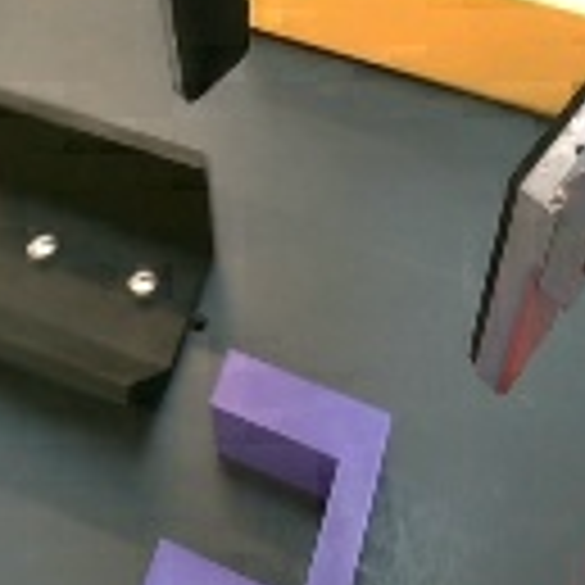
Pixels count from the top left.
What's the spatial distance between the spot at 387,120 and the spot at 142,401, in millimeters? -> 173
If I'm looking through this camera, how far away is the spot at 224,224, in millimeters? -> 347
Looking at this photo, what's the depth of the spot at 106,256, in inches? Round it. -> 13
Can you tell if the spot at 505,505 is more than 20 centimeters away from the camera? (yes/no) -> Yes.
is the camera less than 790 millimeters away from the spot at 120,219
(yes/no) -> Yes.
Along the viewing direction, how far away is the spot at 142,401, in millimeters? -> 304
